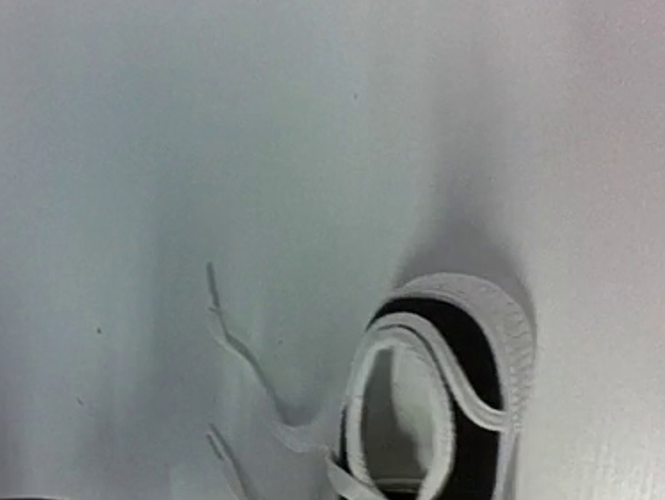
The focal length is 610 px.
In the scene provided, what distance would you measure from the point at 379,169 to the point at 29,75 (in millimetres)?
357

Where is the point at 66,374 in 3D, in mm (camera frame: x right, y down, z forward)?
(-205, 98, 438)

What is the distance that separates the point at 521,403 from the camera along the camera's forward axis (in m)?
0.263

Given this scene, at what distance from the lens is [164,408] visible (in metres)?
0.384

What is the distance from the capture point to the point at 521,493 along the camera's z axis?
270mm

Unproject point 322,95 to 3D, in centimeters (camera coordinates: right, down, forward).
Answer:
(-0.4, -8.6, 33.4)

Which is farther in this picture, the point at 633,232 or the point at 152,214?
the point at 152,214

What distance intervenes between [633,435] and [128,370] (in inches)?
12.53

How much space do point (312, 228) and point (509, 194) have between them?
0.109m

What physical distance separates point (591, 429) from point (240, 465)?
20.3cm

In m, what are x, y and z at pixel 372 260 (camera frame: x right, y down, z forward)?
(0.021, 0.005, 0.316)

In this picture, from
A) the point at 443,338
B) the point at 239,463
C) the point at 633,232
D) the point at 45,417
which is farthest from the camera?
the point at 45,417

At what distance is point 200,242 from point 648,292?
257mm

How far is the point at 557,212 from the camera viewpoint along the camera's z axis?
26.9 cm

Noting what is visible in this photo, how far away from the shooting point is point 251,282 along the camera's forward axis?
1.157ft

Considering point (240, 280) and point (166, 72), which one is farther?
point (166, 72)

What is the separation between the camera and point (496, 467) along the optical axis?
0.231 metres

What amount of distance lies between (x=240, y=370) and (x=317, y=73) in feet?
0.583

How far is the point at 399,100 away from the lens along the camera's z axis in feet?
1.018

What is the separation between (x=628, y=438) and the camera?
0.247 m

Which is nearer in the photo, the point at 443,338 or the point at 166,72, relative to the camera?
the point at 443,338

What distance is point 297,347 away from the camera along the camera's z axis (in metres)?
0.335

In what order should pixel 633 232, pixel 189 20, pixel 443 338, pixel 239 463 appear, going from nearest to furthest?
pixel 443 338
pixel 633 232
pixel 239 463
pixel 189 20
